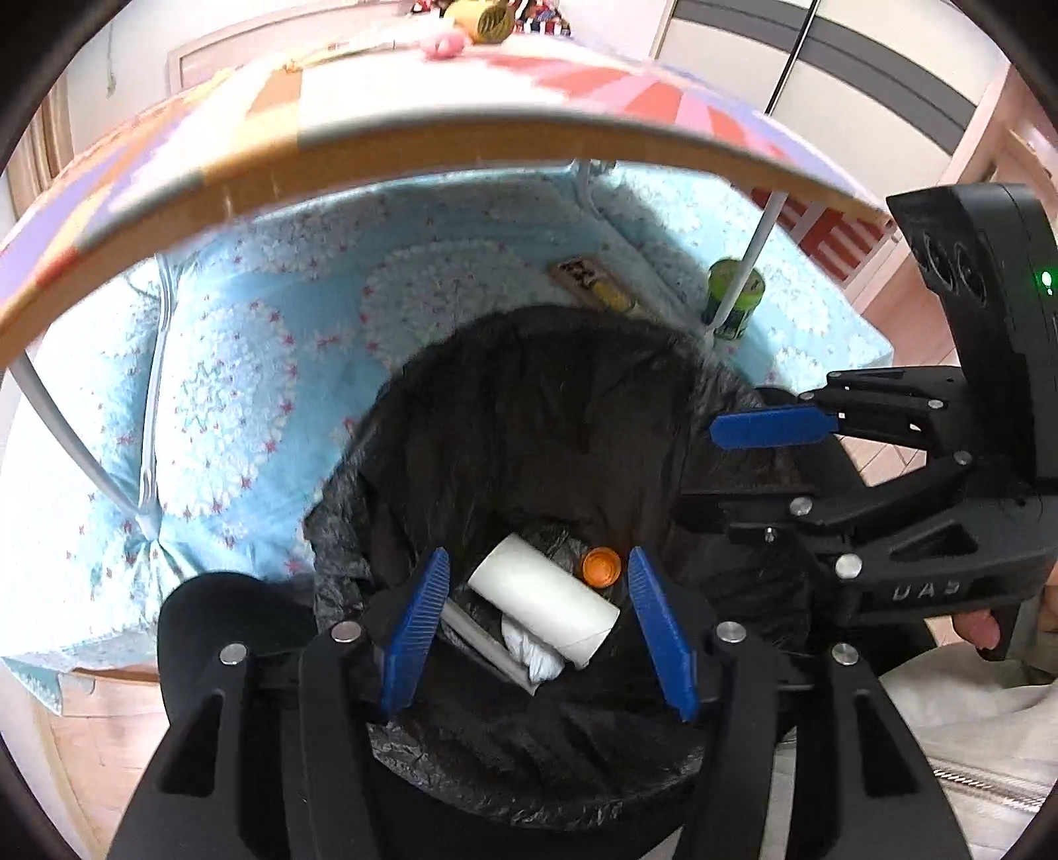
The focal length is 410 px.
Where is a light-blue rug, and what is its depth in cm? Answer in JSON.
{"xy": [232, 397], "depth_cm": 30.4}
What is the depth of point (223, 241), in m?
0.39
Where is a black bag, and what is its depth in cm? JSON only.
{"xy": [529, 411], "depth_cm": 22.5}
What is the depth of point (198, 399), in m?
0.30
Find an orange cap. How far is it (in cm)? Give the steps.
Position in the image: (600, 567)
Edge pixels: (583, 556), (618, 580)
Apparent span = sqrt((618 - 583)**2 + (580 - 556)**2) = 42 px
Actual span ~ 3.4 cm
Depth = focal length * actual span / apparent span = 410 * 3.4 / 42 = 33.2 cm
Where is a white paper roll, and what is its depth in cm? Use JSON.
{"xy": [543, 599], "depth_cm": 27.0}
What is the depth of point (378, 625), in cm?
7.9
